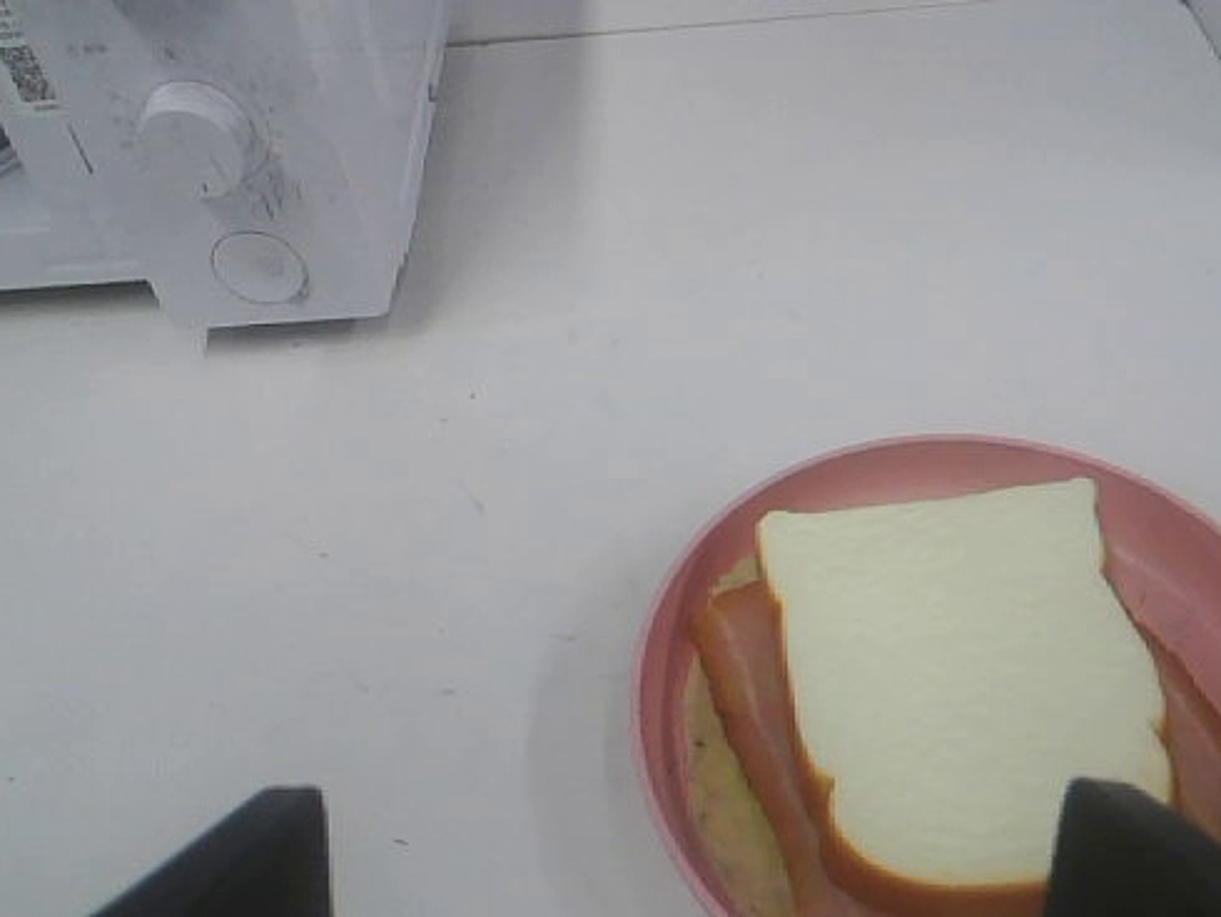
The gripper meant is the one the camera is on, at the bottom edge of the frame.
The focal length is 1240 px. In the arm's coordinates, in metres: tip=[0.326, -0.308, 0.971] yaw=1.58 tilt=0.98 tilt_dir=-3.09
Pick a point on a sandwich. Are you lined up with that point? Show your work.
Sandwich: pixel (963, 686)
Spot straight below the gripper: below the picture
Gap right in the picture ≈ 0.070 m
Gap up in the picture ≈ 0.126 m
Picture right, in the arm's axes = (cos(yaw), sin(yaw)) = (cos(1.58), sin(1.58)) = (-0.009, 1.000)
Picture up, in the arm's axes = (-sin(yaw), cos(yaw)) = (-1.000, -0.009)
Move = gap right × picture right + gap up × picture up = 0.070 × (-0.009, 1.000) + 0.126 × (-1.000, -0.009) = (-0.127, 0.069) m
Goal = tip + move = (0.326, -0.308) + (-0.127, 0.069) = (0.199, -0.239) m
Distance to move = √((-0.127)² + 0.069²) = 0.145 m
Lined up (within 0.02 m)? 0.145 ≥ 0.02, so no
